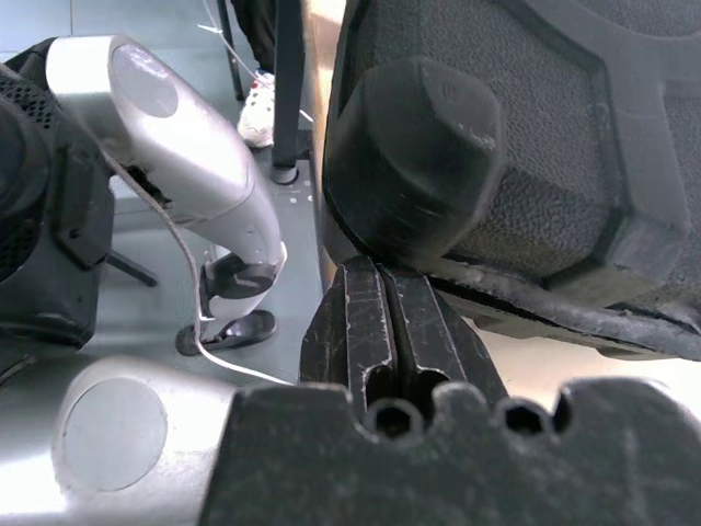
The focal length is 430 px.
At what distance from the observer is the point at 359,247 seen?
4.03 inches

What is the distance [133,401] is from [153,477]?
0.04 metres

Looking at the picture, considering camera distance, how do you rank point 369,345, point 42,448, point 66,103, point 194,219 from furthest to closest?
point 194,219
point 66,103
point 42,448
point 369,345

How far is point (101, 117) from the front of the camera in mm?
297

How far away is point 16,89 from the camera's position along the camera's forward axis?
231 mm

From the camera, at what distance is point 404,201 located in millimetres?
85

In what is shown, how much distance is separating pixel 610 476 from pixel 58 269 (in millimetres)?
246

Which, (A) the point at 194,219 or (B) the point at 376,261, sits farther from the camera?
(A) the point at 194,219

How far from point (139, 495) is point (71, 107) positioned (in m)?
0.25

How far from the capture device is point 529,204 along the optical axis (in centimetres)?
9.8

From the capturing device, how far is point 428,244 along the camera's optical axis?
0.307 feet

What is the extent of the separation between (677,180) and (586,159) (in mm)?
31

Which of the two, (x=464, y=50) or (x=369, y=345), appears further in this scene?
(x=464, y=50)

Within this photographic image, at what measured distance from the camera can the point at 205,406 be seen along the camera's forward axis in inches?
10.73

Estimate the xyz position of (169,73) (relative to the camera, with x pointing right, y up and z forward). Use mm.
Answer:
(-143, 151, 350)

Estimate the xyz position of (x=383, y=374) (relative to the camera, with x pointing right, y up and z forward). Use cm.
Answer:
(0.6, -1.7, 6.3)

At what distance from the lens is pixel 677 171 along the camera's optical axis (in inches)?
4.49

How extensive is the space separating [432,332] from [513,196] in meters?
0.04

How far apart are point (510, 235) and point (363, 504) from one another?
7.1 cm

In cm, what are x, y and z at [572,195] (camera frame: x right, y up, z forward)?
(5.3, 1.5, 10.2)

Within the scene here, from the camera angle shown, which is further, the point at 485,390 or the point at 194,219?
the point at 194,219

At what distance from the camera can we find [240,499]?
0.04 meters

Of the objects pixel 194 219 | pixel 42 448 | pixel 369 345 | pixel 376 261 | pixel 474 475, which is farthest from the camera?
pixel 194 219
